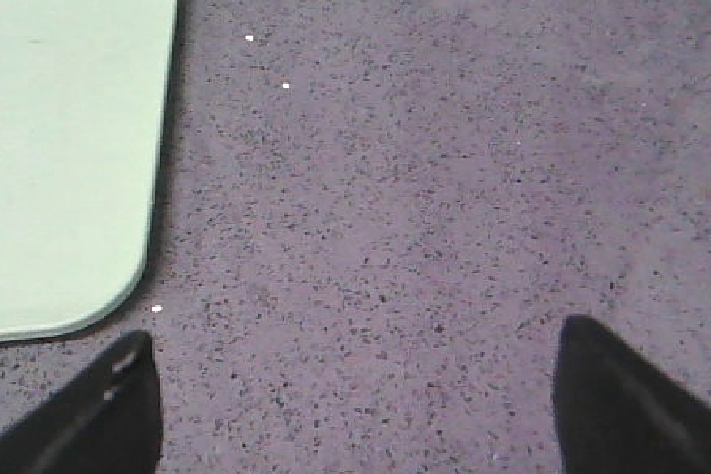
(1) How big is the sideways gap from the hand to the green tray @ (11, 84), and which way, in inches?
Solution: Left 7.5 inches.
(2) Depth of the green tray from the viewer, in inches?
Solution: 16.7 inches.
